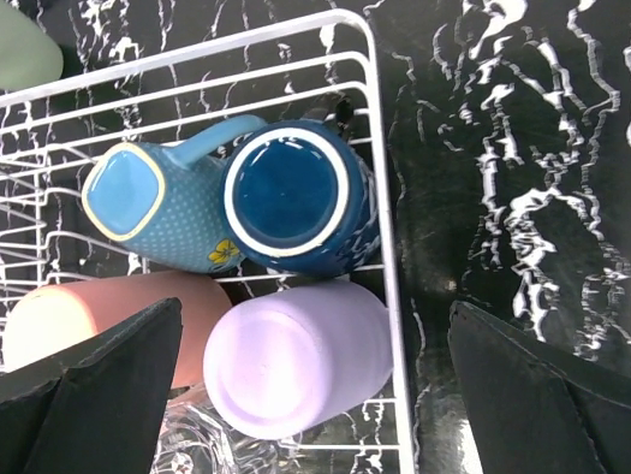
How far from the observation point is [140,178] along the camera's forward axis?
25.7cm

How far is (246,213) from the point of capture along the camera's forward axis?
25.8cm

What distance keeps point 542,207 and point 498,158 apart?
0.044 meters

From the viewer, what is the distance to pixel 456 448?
0.314 meters

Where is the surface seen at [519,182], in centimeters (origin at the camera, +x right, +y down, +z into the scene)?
(13.7, -3.7, 31.6)

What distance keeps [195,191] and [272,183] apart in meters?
0.047

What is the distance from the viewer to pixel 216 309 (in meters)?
0.325

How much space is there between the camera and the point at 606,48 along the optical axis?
0.307 meters

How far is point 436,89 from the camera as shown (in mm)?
337

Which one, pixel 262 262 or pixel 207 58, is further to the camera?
pixel 207 58

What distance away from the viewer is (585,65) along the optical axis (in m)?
0.309

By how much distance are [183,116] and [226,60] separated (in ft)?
0.191

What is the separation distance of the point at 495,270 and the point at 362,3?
0.725ft

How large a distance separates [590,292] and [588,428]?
26.3 cm

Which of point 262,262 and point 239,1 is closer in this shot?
point 262,262

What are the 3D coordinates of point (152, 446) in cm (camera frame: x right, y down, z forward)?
(-4.4, 5.6, 12.3)

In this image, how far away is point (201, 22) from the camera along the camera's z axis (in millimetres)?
401

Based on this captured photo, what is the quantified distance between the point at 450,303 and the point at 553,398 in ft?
0.811

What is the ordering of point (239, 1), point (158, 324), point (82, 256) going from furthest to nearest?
point (82, 256) → point (239, 1) → point (158, 324)

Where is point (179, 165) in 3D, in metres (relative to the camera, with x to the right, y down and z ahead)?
(-0.076, -0.040, 0.266)

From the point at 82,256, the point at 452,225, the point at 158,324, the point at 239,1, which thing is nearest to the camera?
the point at 158,324

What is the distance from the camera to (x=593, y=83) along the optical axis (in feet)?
1.008
